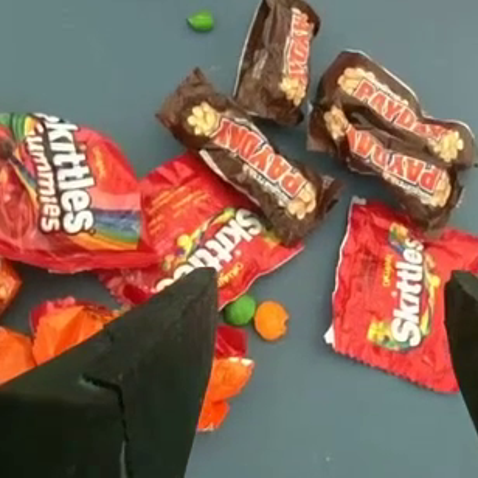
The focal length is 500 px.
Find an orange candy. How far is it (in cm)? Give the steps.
Position in the image: (270, 315)
Endpoints: (270, 301), (270, 340)
Apparent span = 340 − 301 = 39 px
Real span ≈ 1.7 cm
Depth = focal length × real span ÷ apparent span = 500 × 1.7 ÷ 39 = 21.8 cm
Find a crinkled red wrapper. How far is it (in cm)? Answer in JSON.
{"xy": [398, 263], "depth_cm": 24.6}
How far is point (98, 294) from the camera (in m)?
0.21
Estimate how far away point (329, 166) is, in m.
0.27
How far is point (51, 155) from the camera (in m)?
0.20
